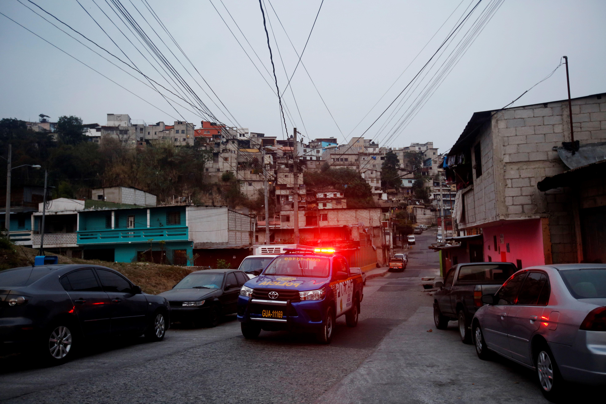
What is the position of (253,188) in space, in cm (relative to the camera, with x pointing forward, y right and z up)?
(7756, -860, 229)

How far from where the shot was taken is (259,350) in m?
8.12

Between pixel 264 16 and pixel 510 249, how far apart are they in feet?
42.2

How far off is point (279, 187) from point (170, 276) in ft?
171

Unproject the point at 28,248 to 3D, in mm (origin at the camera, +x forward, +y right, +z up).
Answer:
(19109, -11790, -1983)

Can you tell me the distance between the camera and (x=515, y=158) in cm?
1441

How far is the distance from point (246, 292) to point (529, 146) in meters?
10.6

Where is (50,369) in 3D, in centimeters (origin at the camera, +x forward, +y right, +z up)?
(636, -361, -240)

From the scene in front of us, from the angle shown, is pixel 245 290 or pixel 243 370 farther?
pixel 245 290

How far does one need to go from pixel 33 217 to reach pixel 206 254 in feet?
61.9

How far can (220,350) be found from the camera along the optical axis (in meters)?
8.00

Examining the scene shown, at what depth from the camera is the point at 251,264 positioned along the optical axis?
1695 cm

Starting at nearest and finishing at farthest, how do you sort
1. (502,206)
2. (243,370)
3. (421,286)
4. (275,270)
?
(243,370)
(275,270)
(502,206)
(421,286)

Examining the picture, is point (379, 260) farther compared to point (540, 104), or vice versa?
point (379, 260)

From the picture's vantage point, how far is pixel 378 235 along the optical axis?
63781 mm

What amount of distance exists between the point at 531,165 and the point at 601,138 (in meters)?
2.27

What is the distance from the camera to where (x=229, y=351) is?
790cm

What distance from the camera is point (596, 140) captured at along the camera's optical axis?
14141mm

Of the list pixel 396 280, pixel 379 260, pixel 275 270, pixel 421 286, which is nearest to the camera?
pixel 275 270

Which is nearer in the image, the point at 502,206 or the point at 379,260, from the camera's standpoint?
the point at 502,206

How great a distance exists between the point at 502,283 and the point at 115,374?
25.9 ft

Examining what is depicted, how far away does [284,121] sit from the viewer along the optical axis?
74.0ft

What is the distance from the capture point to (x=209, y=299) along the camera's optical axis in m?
11.8
